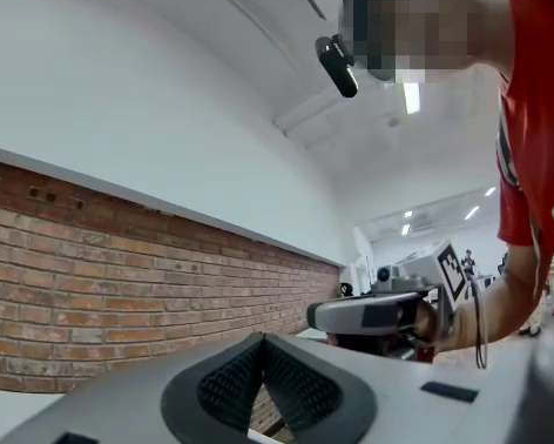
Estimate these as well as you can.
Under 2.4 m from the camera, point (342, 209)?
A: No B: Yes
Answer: A
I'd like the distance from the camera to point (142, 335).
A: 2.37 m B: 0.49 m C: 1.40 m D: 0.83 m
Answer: B
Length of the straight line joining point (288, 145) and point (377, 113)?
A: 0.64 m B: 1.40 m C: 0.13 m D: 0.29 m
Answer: B
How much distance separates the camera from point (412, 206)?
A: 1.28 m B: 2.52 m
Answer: B
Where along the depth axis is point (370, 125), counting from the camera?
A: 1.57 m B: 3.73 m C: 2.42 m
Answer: C
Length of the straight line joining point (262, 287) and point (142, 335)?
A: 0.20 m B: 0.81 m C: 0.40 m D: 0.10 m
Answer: B
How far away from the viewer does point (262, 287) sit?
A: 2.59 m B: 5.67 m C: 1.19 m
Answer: C
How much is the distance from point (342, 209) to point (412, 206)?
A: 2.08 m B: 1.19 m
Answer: B
